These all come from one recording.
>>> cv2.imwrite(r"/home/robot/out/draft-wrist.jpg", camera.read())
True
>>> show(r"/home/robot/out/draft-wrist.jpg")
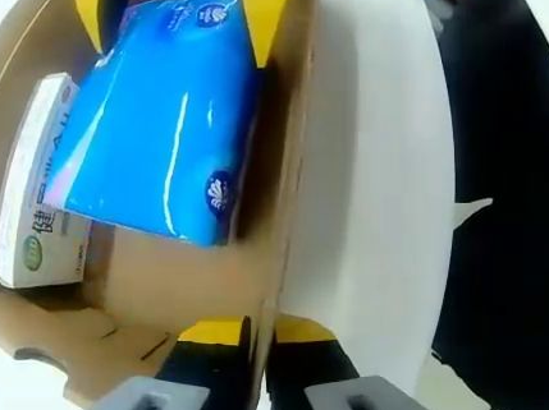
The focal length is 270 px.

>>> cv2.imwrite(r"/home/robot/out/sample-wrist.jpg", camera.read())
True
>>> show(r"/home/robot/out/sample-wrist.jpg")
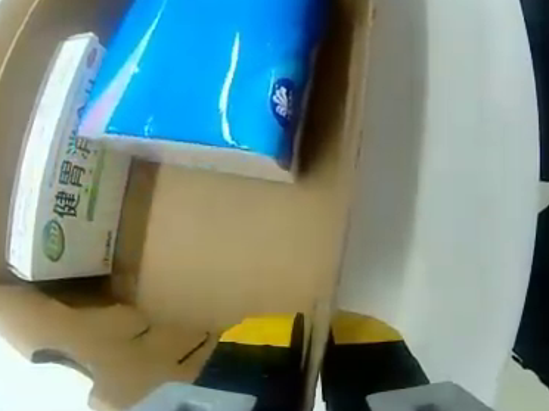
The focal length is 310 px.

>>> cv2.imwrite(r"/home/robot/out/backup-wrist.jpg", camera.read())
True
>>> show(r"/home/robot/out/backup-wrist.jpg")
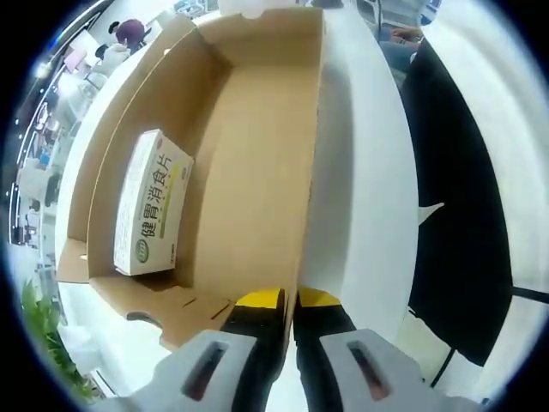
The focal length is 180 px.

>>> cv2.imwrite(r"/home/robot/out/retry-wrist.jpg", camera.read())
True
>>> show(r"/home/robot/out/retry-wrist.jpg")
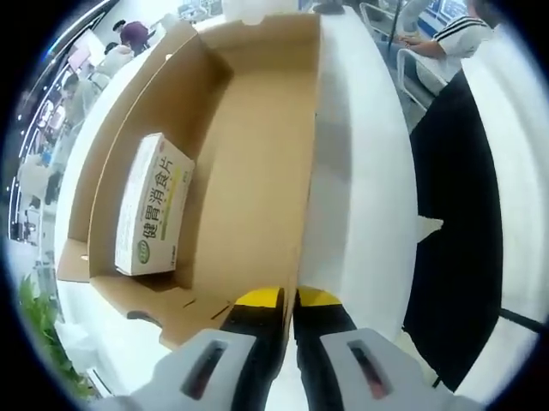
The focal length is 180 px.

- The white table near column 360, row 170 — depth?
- 15.7 cm from the camera.
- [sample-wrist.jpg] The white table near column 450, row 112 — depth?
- Roughly 14.0 cm.
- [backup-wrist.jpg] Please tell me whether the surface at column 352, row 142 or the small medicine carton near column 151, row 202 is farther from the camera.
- The surface at column 352, row 142 sits farther back.
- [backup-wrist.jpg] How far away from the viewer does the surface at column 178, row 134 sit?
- Roughly 16.5 cm.
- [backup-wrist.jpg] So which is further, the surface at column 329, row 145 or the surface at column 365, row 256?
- The surface at column 329, row 145, by depth.
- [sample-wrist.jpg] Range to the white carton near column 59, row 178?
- The white carton near column 59, row 178 sits about 11.5 cm away.
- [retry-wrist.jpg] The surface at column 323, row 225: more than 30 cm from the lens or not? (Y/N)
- N
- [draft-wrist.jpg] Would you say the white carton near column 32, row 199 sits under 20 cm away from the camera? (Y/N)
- Y
